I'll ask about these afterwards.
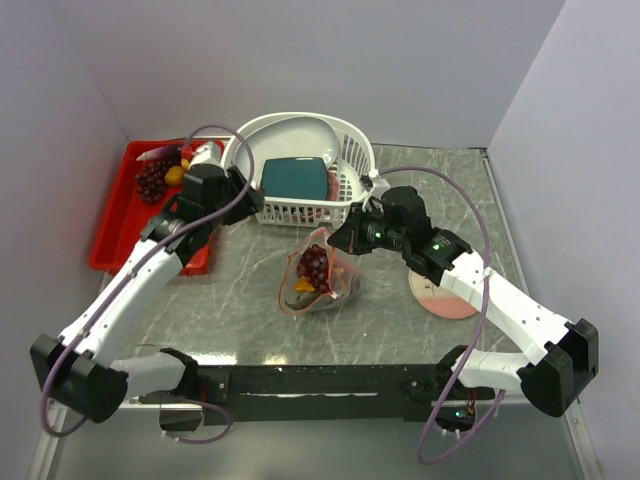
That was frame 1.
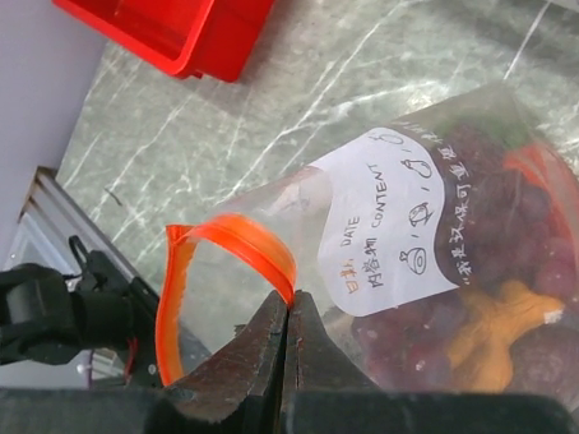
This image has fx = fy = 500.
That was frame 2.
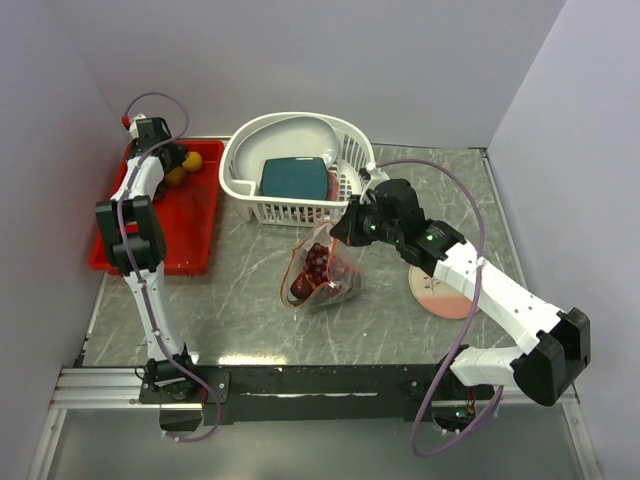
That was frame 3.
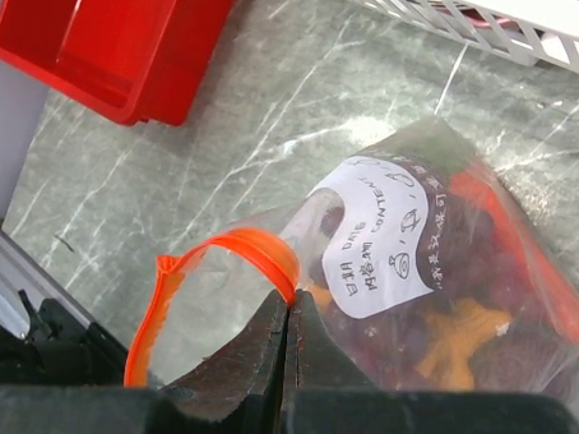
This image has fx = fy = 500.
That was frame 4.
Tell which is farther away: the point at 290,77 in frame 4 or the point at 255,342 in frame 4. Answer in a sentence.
That would be the point at 290,77 in frame 4.
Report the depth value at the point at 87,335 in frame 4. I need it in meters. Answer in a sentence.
That's 0.555 meters.
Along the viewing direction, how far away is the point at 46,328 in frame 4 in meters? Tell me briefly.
Around 0.588 meters.
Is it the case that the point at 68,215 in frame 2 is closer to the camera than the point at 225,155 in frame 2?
no
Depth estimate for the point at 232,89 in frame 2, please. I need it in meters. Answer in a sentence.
That's 0.513 meters.
